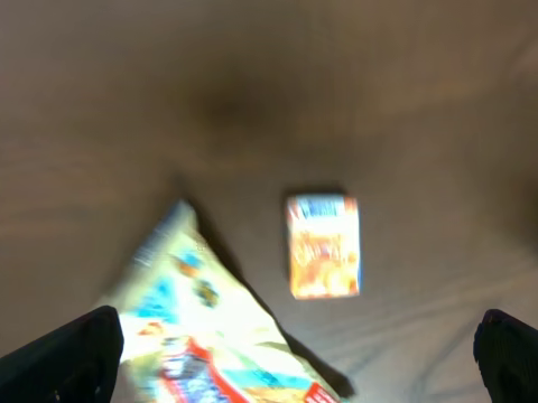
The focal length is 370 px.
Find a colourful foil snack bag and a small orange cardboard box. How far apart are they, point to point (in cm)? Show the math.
Colourful foil snack bag: at (201, 329), depth ≈ 25.0 cm
Small orange cardboard box: at (323, 246), depth ≈ 26.6 cm
Gap across the image ≈ 10.1 cm
Depth gap = 26.6 − 25.0 = 1.6 cm
Total distance = √(gap across the image² + depth gap²) = √(10.1² + 1.6²) = 10.2 cm
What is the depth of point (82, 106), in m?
0.286
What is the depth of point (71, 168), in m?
0.280
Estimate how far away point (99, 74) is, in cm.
28.9
